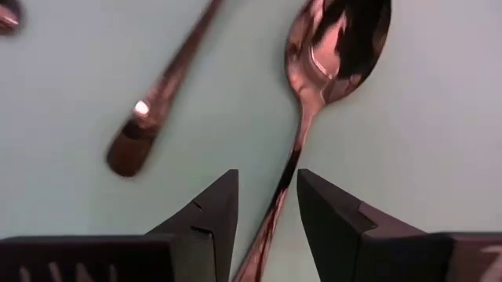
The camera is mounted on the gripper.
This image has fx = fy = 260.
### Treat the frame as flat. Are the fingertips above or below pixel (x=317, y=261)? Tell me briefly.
The fingertips appear above pixel (x=317, y=261) in the frame.

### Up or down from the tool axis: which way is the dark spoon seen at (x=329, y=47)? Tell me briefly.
The gripper should go up.

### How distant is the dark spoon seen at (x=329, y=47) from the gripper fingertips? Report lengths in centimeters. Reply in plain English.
Distance from the fingertips to the dark spoon seen at (x=329, y=47): 6.1cm.

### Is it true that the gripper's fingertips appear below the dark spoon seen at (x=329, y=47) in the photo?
Yes.

